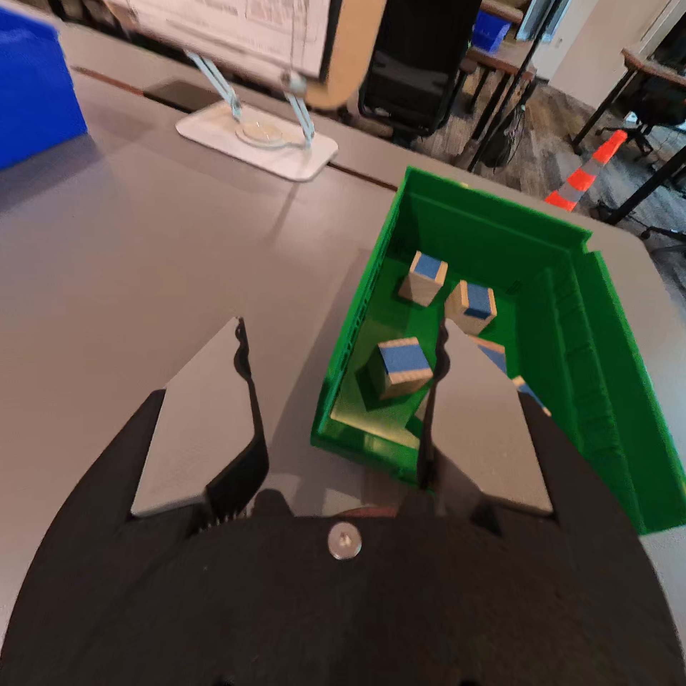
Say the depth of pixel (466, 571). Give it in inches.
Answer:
1.8 in
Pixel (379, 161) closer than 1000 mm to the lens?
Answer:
yes
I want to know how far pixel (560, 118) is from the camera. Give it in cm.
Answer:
391.4 cm
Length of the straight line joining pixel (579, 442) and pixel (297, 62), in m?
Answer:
0.454 m
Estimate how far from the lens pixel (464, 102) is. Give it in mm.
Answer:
3424 mm
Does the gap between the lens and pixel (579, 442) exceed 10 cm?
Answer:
yes
